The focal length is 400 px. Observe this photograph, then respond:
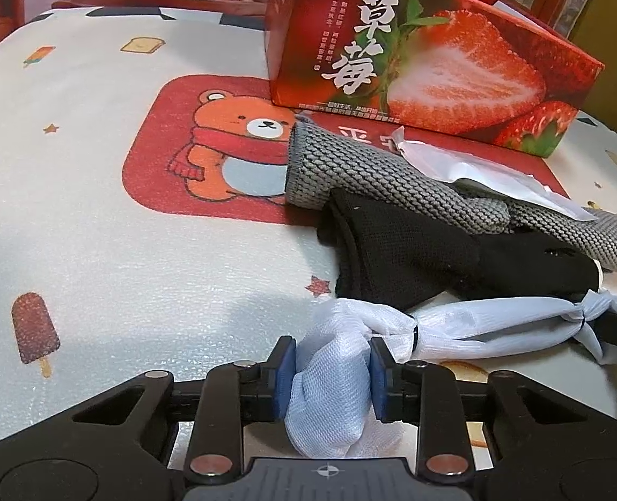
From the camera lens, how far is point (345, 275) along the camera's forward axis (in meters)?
0.189

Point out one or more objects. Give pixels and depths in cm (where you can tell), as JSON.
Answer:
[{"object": "cartoon-printed tablecloth", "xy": [68, 222], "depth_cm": 18.5}, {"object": "white mesh pouch", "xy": [486, 326]}]

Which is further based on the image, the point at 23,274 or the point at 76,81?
the point at 76,81

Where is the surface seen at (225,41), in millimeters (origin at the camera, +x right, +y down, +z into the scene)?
(-89, -219, 372)

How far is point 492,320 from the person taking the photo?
0.162m

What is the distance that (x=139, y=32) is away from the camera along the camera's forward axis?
36.0 centimetres

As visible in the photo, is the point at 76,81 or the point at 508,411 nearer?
the point at 508,411

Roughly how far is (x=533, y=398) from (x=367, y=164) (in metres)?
0.146

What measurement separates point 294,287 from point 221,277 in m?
0.035

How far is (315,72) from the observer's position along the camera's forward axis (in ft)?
0.907

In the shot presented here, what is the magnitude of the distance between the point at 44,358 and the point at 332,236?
0.157m

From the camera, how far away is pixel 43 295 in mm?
155

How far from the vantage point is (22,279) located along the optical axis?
156mm

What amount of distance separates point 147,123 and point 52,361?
17.7cm

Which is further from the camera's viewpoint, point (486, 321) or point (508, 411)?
point (486, 321)

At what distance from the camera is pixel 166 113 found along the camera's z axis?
264 millimetres

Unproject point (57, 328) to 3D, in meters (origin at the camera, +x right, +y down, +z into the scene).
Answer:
(-0.110, 0.033, 0.147)

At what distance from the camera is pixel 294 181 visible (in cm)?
20.3
